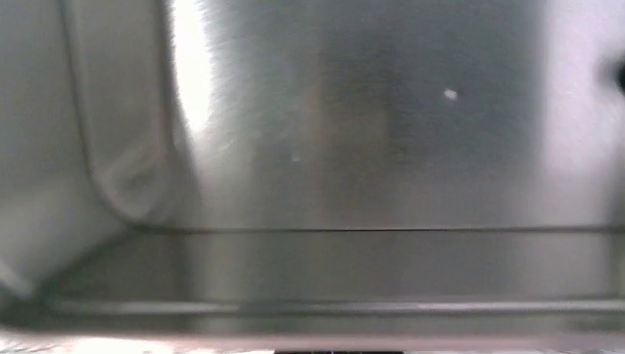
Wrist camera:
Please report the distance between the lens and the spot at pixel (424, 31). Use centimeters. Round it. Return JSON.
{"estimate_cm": 12}
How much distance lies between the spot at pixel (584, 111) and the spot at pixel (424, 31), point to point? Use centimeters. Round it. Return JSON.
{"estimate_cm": 5}
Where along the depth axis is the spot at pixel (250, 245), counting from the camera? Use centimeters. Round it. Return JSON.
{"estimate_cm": 13}
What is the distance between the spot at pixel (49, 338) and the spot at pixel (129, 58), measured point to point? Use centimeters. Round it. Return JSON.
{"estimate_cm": 9}
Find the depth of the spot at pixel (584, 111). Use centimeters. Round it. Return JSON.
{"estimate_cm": 12}
